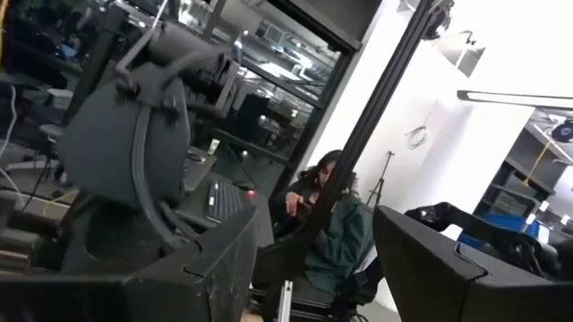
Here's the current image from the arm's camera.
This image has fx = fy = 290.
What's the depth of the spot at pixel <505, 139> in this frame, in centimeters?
The spot at pixel <505, 139> sits about 273.1 centimeters away.
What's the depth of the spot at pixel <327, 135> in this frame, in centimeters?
The spot at pixel <327, 135> sits about 345.4 centimeters away.
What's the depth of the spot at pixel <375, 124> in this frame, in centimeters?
The spot at pixel <375, 124> sits about 66.5 centimeters away.
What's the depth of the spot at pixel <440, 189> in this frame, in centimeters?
The spot at pixel <440, 189> sits about 288.0 centimeters away.
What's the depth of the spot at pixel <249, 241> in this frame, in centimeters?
The spot at pixel <249, 241> sits about 8.6 centimeters away.
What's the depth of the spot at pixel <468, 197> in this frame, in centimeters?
The spot at pixel <468, 197> sits about 285.9 centimeters away.
